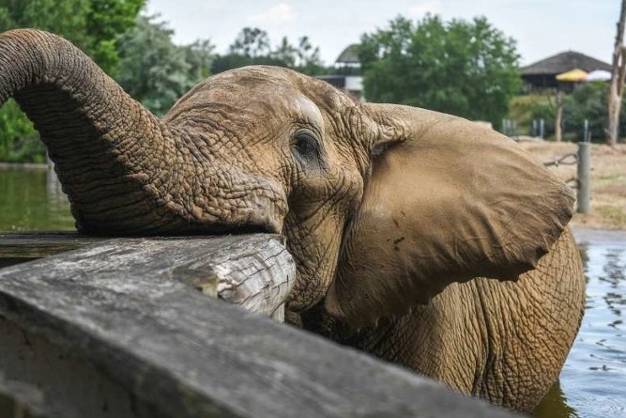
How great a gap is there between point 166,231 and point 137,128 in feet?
1.27

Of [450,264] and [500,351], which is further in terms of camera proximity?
[500,351]

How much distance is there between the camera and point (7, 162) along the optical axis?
46371 mm

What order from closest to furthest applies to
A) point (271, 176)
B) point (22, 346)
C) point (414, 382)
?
point (414, 382), point (22, 346), point (271, 176)

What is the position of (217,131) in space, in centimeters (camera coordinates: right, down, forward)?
(-35, -28, 399)

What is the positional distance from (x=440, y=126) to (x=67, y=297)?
9.36ft

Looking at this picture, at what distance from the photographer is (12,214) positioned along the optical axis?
1681 cm

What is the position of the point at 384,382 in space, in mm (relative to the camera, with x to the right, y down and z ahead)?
(101, 246, 1551)

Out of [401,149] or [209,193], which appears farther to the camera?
[401,149]

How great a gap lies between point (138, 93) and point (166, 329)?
1855 inches

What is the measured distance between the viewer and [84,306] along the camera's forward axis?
206 cm

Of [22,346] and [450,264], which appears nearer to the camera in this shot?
[22,346]

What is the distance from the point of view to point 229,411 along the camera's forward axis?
4.73 ft

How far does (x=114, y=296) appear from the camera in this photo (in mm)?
2155

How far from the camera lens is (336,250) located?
14.7ft

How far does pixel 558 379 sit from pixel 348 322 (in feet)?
10.6

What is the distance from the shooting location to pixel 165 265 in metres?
2.66

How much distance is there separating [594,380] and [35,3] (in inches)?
1927

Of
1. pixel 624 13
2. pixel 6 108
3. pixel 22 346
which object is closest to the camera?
pixel 22 346

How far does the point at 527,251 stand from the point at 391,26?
5832 centimetres

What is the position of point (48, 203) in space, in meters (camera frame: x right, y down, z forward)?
(-4.85, -0.10, 19.88)

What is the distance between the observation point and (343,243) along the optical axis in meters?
4.54

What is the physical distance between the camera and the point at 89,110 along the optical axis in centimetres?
342
